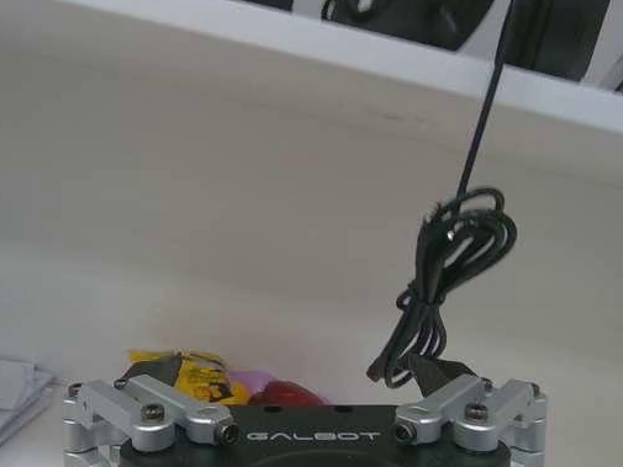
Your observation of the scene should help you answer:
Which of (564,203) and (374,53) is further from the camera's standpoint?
(564,203)

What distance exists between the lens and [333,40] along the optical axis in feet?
0.817

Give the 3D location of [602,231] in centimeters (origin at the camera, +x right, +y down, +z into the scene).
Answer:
(30.3, -0.2, 52.8)

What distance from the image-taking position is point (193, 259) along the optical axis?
0.498 meters

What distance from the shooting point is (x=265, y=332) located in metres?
0.516

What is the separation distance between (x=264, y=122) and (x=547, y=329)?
1.230ft

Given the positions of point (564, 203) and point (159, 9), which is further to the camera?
point (564, 203)

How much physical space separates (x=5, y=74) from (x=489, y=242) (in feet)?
1.557

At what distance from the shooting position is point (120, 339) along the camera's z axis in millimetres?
505

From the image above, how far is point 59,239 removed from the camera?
48.3cm

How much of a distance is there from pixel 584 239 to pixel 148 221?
17.90 inches

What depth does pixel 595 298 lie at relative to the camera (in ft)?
1.769

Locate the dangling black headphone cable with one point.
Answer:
(454, 277)

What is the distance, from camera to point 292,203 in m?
0.498

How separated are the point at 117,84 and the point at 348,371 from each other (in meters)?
0.381

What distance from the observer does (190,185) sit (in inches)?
19.15

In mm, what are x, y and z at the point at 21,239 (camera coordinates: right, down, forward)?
(-302, 6, 481)

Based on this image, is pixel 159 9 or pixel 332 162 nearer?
pixel 159 9
